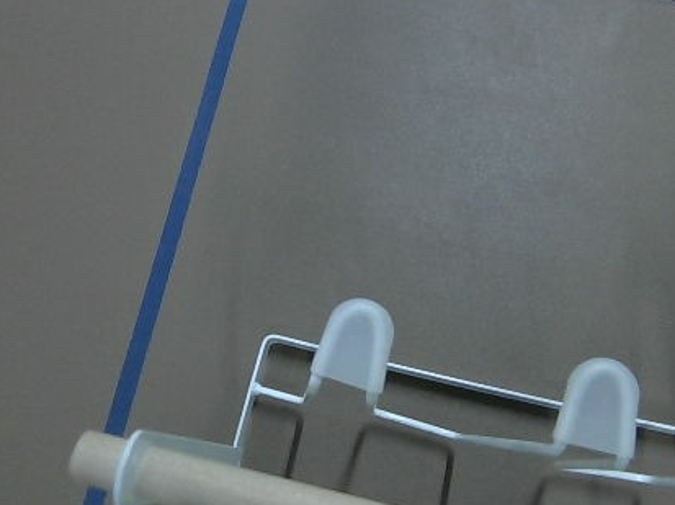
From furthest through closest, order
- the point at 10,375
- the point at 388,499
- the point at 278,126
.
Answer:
the point at 278,126, the point at 10,375, the point at 388,499

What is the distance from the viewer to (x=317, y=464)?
352 mm

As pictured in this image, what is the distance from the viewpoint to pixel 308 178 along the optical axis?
397 millimetres

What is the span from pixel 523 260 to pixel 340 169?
10.5 cm

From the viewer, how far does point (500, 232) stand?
38.3cm

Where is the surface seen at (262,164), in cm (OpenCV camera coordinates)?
(-4.0, -4.7, 40.0)

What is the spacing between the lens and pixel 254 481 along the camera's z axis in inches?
7.38

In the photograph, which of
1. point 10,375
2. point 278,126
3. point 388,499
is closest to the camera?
point 388,499

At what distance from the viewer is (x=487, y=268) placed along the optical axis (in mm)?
378

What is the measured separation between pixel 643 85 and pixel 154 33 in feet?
0.876

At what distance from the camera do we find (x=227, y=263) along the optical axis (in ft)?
1.263

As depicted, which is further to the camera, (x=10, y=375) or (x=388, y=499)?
(x=10, y=375)

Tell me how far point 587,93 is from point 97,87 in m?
0.265

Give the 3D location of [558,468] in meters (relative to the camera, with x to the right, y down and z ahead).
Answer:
(0.101, 0.099, 0.347)

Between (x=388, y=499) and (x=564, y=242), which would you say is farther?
(x=564, y=242)

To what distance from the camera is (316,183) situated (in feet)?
1.298

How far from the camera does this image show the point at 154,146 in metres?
0.406

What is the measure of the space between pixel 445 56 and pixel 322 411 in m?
0.201

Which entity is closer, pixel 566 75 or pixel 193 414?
pixel 193 414

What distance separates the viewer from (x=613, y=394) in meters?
0.203

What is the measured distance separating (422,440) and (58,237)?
213 millimetres

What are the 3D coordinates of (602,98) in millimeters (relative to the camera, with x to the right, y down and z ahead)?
(139, -81, 402)

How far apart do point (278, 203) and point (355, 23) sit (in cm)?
11.3
